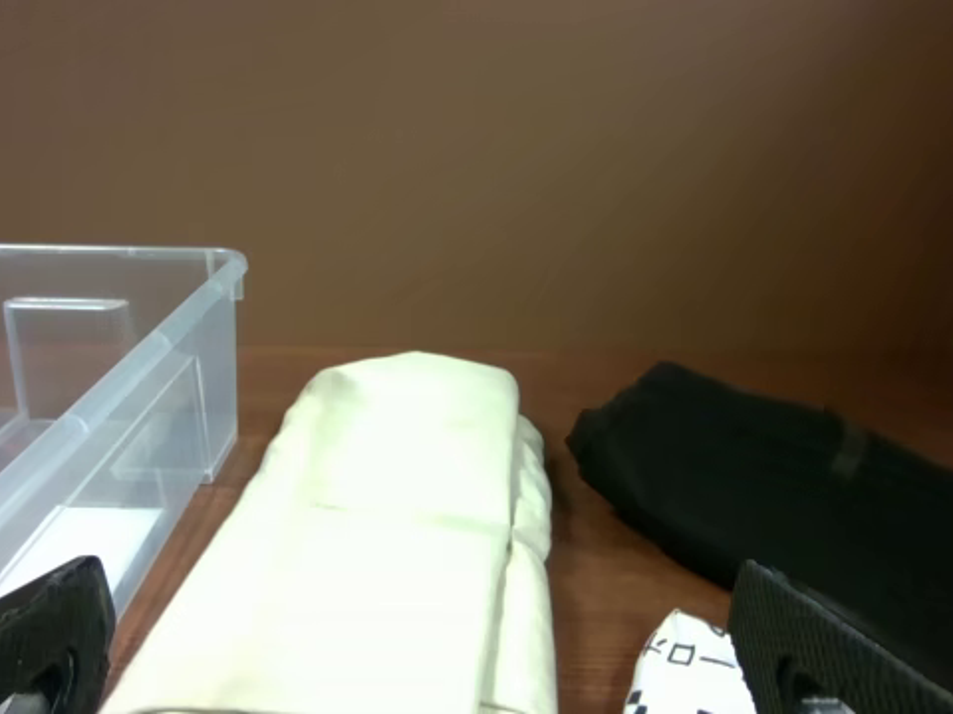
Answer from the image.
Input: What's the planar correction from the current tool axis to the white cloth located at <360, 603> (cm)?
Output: left 3.5 cm, then down 14.8 cm
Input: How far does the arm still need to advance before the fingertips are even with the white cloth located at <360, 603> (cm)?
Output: 14.1 cm
